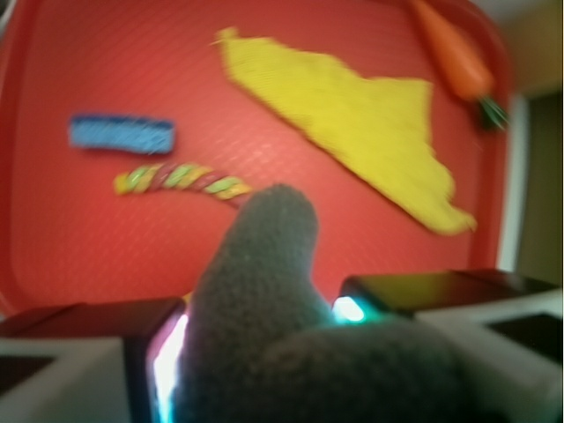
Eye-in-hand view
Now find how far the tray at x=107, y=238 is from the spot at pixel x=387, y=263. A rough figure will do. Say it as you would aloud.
twenty-one centimetres
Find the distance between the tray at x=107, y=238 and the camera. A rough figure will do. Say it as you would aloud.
twenty-one centimetres
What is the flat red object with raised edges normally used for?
It is normally used for holding or carrying items.
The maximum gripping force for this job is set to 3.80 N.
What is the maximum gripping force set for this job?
3.80 N
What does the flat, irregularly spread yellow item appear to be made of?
Fabric
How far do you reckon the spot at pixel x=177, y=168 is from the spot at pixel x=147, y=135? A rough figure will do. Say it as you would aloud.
three centimetres
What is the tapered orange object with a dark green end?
It appears to be a carrot, possibly a toy one.
